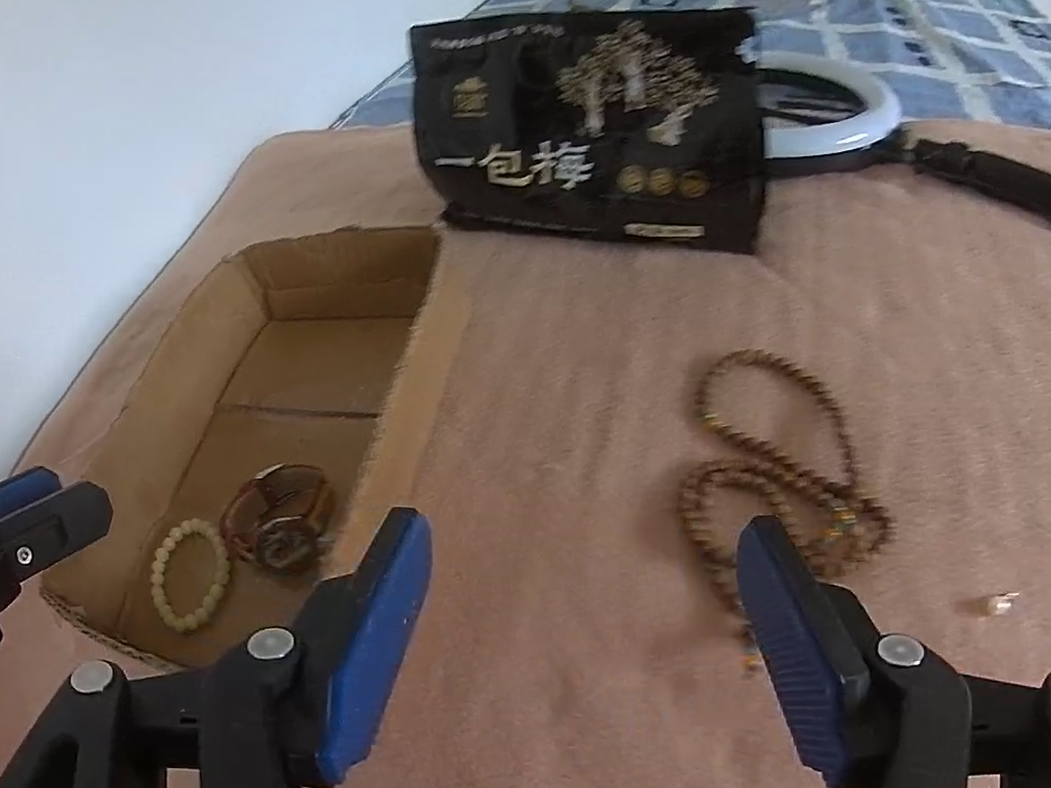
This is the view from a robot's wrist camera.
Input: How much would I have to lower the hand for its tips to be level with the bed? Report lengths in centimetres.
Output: 13.1 centimetres
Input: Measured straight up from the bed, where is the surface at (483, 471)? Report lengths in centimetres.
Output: 0.0 centimetres
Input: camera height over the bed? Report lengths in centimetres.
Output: 24.7 centimetres
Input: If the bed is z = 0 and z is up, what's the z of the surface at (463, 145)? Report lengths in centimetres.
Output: 6.6 centimetres
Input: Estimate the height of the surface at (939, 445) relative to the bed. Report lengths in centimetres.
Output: 0.0 centimetres
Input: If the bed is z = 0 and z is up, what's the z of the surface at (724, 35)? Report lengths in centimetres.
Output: 13.4 centimetres
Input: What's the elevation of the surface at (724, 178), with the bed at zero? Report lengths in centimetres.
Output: 5.4 centimetres
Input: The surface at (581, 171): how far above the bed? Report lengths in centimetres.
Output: 4.9 centimetres
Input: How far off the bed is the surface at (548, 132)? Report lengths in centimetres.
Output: 7.2 centimetres
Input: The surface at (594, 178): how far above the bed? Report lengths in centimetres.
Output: 4.5 centimetres
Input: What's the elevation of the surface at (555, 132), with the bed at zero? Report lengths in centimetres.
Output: 7.2 centimetres
